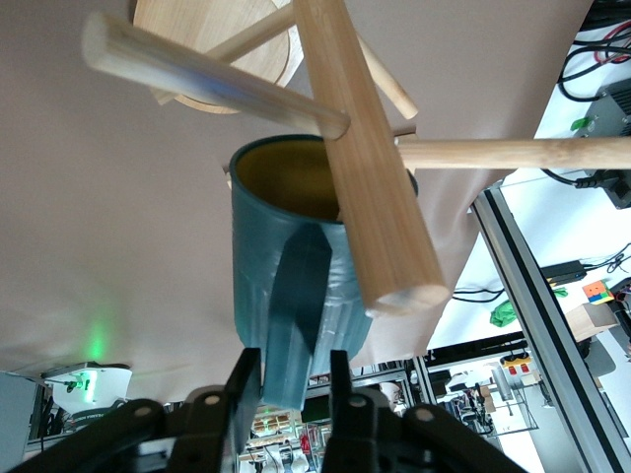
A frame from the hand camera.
Query: How far off is the spot at pixel column 158, row 54 from the spot at pixel column 86, row 137? Report lengths in meters. Just the number.
Result: 0.386
Query: Camera-wise, the spot at pixel column 398, row 344 or the spot at pixel column 158, row 54, which is closer?
Result: spot at pixel column 158, row 54
Query: From the camera, how far is the spot at pixel column 86, row 137? Report lengths in meters. Just the number.
Result: 0.388
Query: how far away is the spot at pixel column 25, row 268 from the camera in this shot
Report lengths in meters. Just the number.
Result: 0.571
Query: How far is the spot at pixel column 34, row 171 from the spot at pixel column 398, row 344? Report lengths in meters. Just the number.
Result: 1.254
Query: The spot at pixel column 34, row 171 and the spot at pixel column 99, row 238: which is further from the camera?
Result: spot at pixel column 99, row 238
Query: What's the z-distance of the spot at pixel column 407, row 459 from the camera? Report lengths in meters. Just the number.
Result: 0.105
